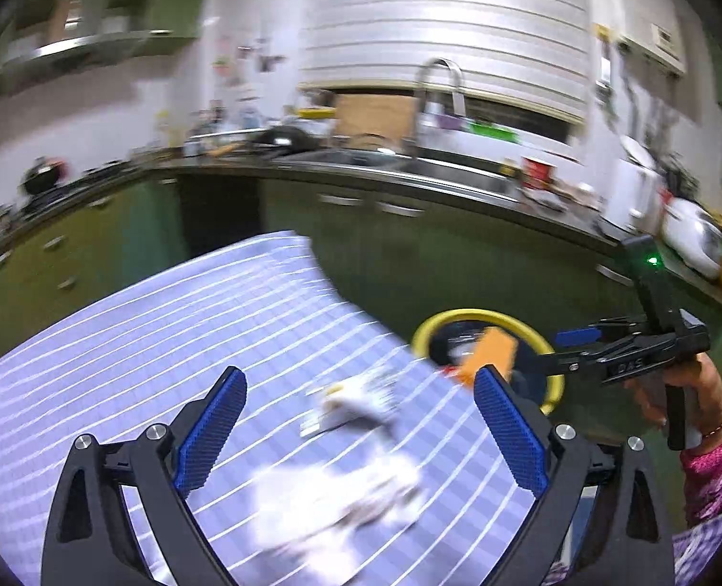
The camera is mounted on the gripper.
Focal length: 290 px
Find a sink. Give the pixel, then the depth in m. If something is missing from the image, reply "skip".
x=431, y=168, 0.961 m
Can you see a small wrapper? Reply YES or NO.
YES
